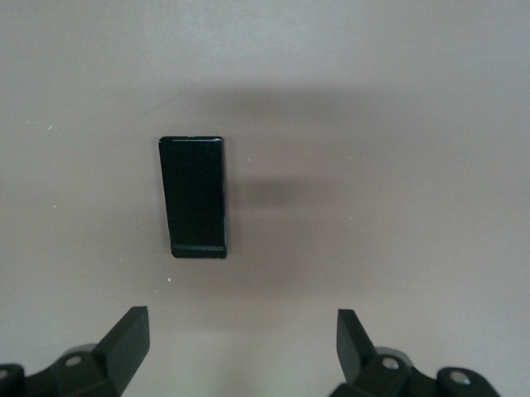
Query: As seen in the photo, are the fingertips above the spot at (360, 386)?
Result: Yes.
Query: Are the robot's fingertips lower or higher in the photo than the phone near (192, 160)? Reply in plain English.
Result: The robot's fingertips are lower in the photo.
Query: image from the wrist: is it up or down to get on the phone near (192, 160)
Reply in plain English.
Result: Judging by the wrist camera, the tool tip reaches alignment with the phone near (192, 160) by moving up.
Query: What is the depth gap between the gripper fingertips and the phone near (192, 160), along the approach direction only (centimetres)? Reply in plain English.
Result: Measured along the approach axis, the fingertips are short of the phone near (192, 160) by 21.2 cm.
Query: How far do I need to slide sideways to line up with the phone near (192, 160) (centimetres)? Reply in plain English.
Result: I need to move sideways to line up with the phone near (192, 160), and the move is 7.2 cm left.
